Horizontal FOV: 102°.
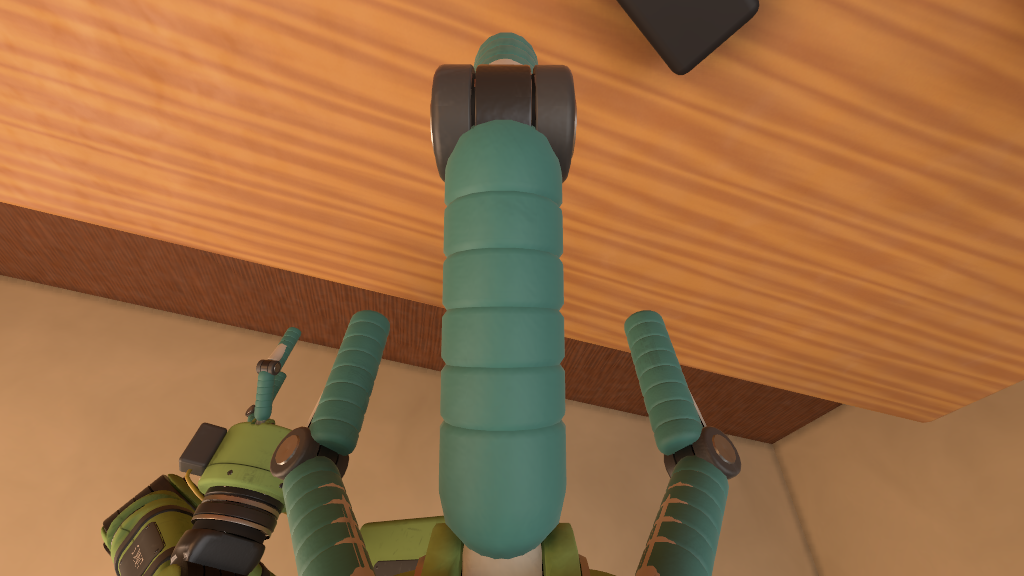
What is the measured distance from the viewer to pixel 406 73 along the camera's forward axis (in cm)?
35.0

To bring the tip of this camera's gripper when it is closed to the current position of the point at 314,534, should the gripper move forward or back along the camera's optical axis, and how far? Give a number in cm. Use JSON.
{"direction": "back", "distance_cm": 4.1}

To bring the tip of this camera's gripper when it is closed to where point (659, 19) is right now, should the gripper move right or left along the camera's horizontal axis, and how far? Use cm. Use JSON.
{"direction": "right", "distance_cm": 9.5}

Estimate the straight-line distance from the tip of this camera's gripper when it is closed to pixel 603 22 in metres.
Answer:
0.270

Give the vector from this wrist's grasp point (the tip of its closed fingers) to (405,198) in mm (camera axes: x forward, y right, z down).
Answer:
(307, -110, -86)

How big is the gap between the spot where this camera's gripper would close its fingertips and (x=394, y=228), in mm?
366

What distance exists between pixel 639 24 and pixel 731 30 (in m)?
0.058

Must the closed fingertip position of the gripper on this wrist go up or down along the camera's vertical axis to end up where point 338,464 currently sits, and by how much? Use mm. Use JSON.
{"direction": "down", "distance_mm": 58}

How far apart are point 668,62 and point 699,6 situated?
0.114 feet

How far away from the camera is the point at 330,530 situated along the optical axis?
0.302ft

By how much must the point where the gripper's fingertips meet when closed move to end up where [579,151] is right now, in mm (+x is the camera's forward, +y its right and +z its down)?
(253, 64, -117)

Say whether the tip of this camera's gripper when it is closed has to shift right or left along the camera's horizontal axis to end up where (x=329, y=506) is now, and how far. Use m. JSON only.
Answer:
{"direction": "left", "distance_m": 0.041}

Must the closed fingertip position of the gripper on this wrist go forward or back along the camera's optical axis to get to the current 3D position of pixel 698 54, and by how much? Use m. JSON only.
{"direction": "forward", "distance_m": 0.145}

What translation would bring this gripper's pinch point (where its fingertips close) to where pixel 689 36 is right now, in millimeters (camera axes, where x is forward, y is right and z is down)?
(138, 116, -154)

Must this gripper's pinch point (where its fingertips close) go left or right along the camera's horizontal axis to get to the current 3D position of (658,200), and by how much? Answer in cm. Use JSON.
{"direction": "right", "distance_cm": 14.7}

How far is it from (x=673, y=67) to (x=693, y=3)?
1.48 inches

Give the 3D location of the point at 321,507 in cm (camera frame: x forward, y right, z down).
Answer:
(9.7, -4.4, 5.1)

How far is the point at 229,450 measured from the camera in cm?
36.2

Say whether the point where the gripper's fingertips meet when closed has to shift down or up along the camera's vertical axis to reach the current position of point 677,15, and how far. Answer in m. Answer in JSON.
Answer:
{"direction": "up", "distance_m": 0.163}

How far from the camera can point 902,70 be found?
317 millimetres
